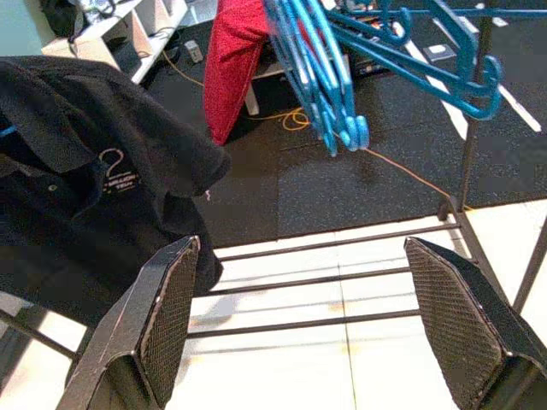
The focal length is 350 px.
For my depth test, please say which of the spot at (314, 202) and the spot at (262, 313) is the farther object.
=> spot at (314, 202)
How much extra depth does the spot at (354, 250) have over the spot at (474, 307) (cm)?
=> 91
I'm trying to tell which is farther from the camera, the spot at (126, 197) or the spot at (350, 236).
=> spot at (350, 236)
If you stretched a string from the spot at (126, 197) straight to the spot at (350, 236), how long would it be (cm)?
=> 67
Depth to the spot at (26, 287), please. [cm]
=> 52
